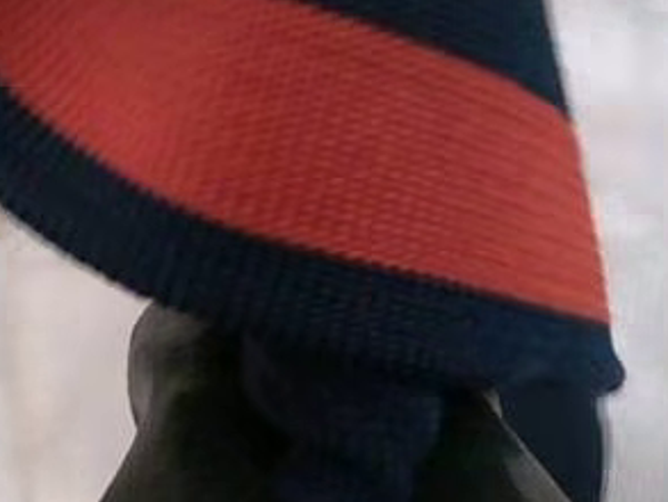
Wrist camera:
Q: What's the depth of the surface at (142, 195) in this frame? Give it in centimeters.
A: It's about 6.2 cm away.
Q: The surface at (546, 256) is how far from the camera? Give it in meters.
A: 0.070 m, roughly.
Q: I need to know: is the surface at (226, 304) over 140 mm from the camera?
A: no
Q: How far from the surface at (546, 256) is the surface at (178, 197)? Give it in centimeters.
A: Approximately 2.7 cm.
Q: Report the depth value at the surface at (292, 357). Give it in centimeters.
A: 6.6 cm, roughly.
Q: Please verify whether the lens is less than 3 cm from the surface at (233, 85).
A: no
